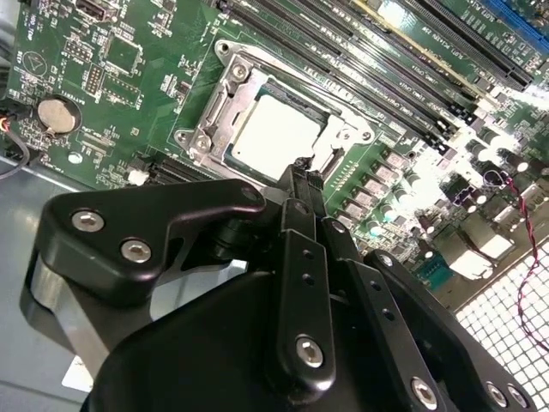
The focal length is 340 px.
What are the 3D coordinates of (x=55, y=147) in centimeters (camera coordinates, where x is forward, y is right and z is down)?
(20.6, -13.4, -3.5)

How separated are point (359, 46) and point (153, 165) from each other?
13.1 cm

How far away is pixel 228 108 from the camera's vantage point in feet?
0.612

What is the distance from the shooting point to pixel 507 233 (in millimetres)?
216

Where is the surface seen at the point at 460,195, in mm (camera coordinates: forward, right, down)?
(213, 118, -6)

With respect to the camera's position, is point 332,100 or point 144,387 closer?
point 144,387

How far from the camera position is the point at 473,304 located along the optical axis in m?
0.220

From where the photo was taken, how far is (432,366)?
0.297ft

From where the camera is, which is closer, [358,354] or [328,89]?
[358,354]

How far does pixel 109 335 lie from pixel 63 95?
0.176m

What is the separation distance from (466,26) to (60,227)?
19.3 centimetres

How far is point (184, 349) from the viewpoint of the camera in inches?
2.40

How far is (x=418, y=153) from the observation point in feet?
0.682

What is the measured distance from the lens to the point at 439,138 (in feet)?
0.629

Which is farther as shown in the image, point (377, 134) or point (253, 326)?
point (377, 134)

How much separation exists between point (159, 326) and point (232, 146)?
148mm

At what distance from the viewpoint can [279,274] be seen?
0.278 ft

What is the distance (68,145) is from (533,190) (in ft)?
0.936

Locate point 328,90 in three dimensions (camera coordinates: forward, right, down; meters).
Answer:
(0.187, 0.030, -0.063)

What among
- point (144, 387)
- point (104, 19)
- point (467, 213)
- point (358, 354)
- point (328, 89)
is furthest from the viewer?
point (467, 213)

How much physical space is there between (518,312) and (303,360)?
7.35 inches

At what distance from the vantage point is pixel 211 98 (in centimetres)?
18.5

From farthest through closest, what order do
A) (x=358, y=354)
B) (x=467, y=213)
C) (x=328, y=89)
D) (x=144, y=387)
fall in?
(x=467, y=213), (x=328, y=89), (x=358, y=354), (x=144, y=387)
